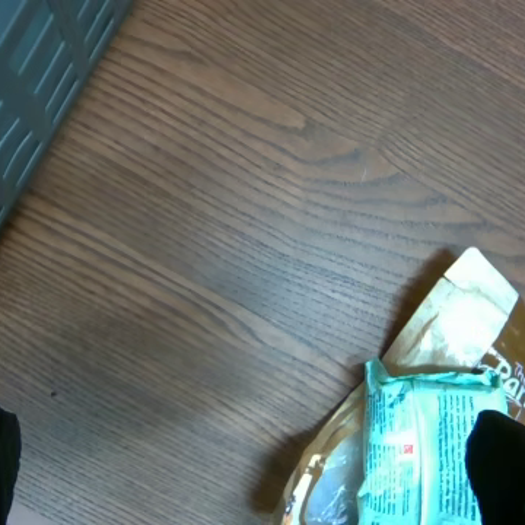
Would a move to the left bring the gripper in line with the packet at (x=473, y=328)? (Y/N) N
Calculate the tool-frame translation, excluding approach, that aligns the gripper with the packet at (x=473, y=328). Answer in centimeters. 13.2 centimeters to the right, 7.8 centimeters down
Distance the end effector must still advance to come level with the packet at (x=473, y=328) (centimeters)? 15.3 centimeters
